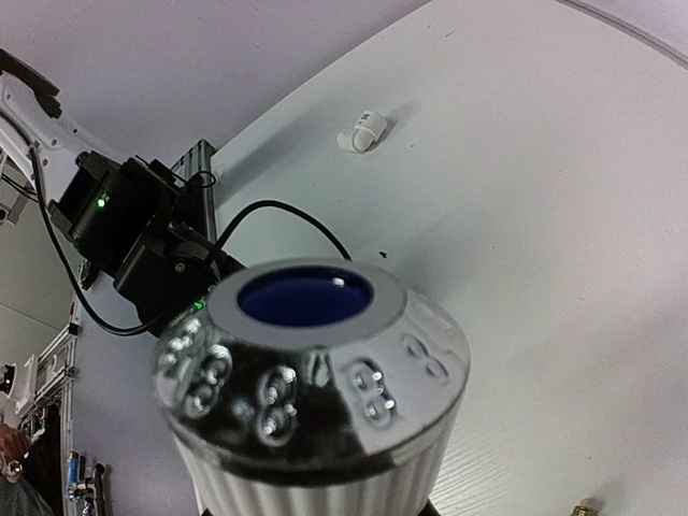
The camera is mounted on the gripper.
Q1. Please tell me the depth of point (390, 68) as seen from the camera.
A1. ~55.9 cm

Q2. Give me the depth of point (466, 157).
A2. ~40.1 cm

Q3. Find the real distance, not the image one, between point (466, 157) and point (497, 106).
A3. ~9.1 cm

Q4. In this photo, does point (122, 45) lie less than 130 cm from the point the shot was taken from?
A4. Yes

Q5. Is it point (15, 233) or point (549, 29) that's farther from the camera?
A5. Point (15, 233)

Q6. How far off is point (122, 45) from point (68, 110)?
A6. ~18.5 cm

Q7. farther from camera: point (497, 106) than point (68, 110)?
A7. No

